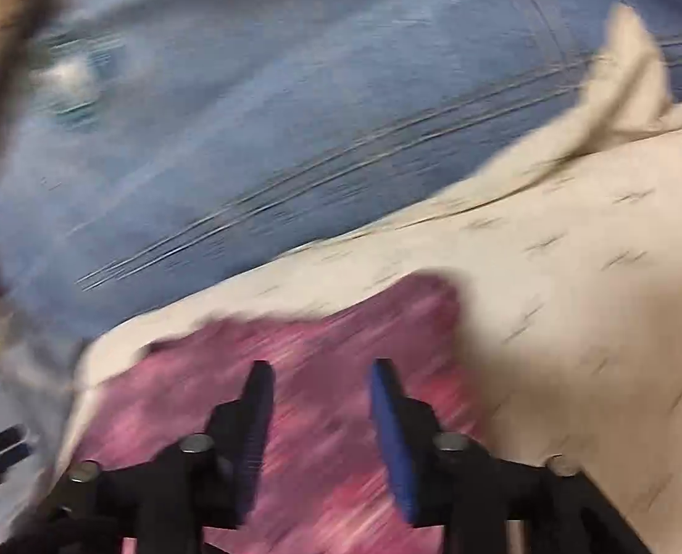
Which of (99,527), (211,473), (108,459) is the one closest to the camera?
(99,527)

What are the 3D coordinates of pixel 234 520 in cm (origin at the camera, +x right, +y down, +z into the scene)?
(-2.2, 5.2, 6.9)

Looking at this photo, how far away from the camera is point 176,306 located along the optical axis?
463mm

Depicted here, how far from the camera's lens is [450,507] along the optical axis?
0.064m

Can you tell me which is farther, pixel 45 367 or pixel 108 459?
pixel 45 367

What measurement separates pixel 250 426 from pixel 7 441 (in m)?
0.680

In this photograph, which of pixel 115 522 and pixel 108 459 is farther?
pixel 108 459

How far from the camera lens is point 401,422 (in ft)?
0.302

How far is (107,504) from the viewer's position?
0.202 feet

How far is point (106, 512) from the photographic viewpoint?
0.059 metres

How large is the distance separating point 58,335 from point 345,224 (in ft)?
1.986

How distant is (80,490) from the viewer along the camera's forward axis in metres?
0.058

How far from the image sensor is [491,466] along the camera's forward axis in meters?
0.072

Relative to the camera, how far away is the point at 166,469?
2.74 inches

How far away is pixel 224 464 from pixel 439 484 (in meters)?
0.047

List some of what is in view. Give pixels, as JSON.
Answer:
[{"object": "pillow", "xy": [621, 283]}]

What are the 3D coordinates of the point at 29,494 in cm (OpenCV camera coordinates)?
(-50.3, 36.4, 39.8)

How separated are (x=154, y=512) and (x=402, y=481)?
5.3cm
